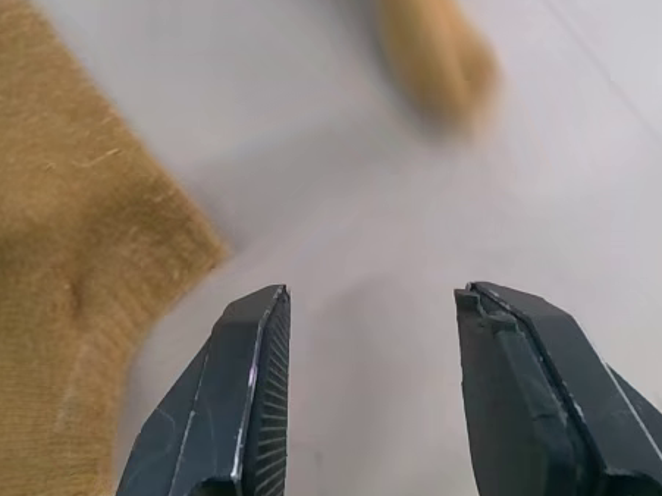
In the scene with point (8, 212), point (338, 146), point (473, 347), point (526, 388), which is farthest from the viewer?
point (338, 146)

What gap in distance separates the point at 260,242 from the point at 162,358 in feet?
0.134

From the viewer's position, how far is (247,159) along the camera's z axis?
0.166m

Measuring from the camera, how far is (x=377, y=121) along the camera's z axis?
0.198 m

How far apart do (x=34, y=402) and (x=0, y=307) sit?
0.020m

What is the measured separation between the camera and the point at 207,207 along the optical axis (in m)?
0.151

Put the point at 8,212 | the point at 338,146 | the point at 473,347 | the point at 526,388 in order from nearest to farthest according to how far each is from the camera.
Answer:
the point at 526,388 → the point at 473,347 → the point at 8,212 → the point at 338,146

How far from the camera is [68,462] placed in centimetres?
10.6

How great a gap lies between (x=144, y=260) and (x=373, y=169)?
3.34 inches

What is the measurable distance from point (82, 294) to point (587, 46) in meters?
0.265

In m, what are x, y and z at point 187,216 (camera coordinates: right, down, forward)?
(-0.035, -0.008, 0.139)

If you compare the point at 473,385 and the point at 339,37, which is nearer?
the point at 473,385

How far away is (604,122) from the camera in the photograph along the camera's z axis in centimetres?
26.0

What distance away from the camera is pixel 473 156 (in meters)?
0.210

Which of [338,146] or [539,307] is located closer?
[539,307]

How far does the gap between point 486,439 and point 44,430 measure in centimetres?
7.9

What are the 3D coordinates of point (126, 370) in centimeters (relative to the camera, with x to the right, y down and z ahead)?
(-4.2, 2.5, 12.0)

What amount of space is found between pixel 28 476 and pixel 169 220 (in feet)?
0.198

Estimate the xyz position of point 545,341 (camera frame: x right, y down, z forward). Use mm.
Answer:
(26, 11, 72)

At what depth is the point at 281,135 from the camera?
0.177m

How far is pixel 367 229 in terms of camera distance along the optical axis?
17.3 cm

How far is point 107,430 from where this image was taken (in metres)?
0.111
